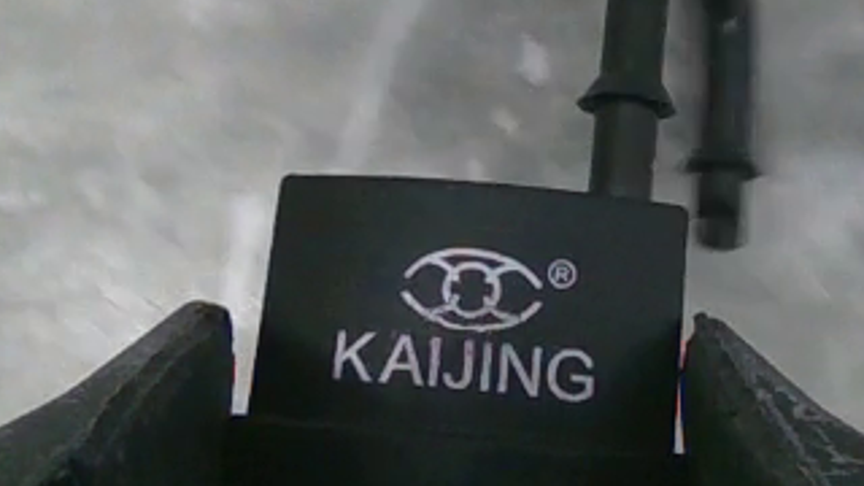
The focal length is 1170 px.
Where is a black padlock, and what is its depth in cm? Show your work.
Position in the image: (449, 452)
Endpoints: (282, 187), (684, 260)
Span in the image = √((684 − 282)² + (260 − 187)²) = 409 px
Real span ≈ 4.9 cm
Depth = focal length × real span / span in the image = 1170 × 4.9 / 409 = 14.0 cm
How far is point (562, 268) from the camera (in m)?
0.138
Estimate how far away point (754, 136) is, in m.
0.198
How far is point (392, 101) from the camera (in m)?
0.198
